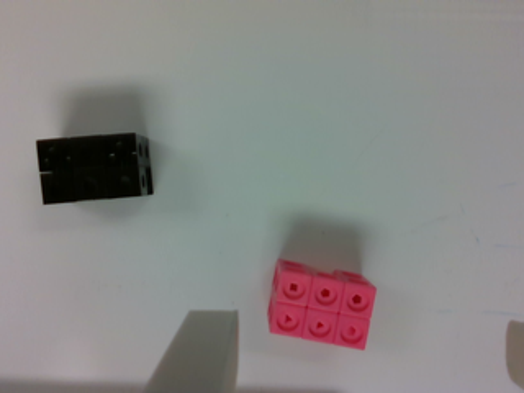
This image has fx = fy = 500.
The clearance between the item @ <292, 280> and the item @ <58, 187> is 5.1 inches.
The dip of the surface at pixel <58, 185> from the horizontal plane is 7 deg.
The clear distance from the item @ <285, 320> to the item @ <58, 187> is 5.2 inches.
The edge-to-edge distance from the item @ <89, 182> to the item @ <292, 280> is 4.4 inches.
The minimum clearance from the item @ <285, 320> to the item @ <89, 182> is 4.7 inches.
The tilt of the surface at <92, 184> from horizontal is 3 deg.
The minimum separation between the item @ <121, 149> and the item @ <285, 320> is 4.5 inches.
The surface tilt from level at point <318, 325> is 3 deg.
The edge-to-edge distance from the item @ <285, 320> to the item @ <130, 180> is 4.0 inches.
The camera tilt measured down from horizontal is 86 deg.
